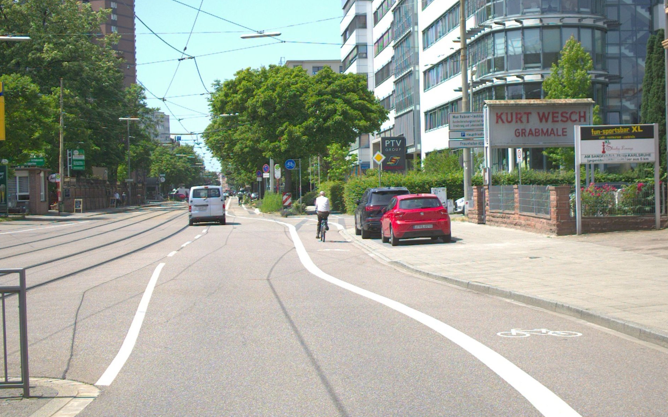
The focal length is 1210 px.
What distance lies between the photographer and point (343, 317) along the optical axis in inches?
564

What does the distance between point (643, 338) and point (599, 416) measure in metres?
4.48

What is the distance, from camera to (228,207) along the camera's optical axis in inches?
2176

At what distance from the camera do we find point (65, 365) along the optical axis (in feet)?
34.0

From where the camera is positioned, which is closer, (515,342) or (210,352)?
(210,352)

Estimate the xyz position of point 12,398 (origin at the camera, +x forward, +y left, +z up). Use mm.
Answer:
(8676, 2307, -1356)

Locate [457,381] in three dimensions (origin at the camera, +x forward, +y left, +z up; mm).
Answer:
(9440, -962, -1346)

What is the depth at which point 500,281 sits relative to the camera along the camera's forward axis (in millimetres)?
18609

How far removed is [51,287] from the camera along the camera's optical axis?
19.1 metres

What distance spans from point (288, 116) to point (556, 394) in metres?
64.3

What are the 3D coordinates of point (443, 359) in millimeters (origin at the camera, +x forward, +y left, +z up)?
(10678, -967, -1324)

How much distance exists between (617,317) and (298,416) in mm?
6449

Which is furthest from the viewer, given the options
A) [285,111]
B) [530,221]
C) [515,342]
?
[285,111]

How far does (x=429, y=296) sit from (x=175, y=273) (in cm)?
611

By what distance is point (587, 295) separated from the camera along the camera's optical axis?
1596 cm

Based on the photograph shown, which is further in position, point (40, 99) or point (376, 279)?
point (40, 99)

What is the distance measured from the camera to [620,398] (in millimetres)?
8716

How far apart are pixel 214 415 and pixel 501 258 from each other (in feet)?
52.6

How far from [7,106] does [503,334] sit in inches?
2322

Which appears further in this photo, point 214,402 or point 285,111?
point 285,111

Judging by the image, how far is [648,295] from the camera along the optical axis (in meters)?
15.4

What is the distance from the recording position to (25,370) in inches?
397

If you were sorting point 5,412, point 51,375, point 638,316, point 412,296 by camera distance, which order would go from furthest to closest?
point 412,296 → point 638,316 → point 51,375 → point 5,412
